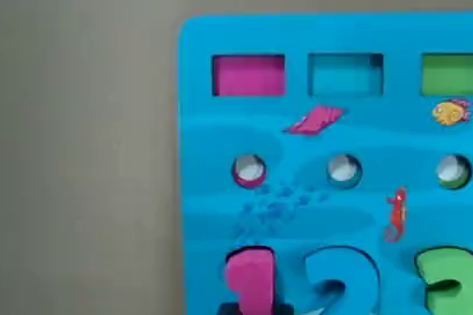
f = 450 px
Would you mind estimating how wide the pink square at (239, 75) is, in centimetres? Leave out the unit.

1.4

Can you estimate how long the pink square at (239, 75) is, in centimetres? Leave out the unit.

2.5

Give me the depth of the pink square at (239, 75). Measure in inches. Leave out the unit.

6.1

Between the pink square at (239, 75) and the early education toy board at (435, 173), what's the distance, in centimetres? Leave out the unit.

7.6

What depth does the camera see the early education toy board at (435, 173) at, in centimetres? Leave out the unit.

15.5

